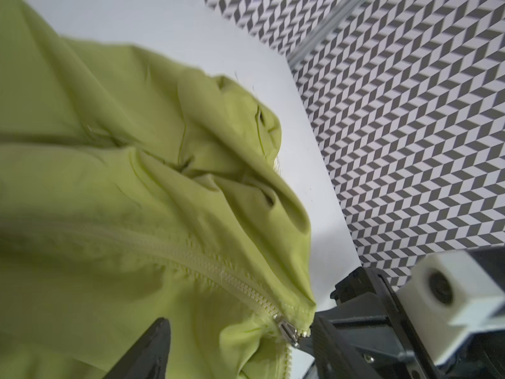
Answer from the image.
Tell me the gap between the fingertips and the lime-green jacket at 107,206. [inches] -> 5.3 inches
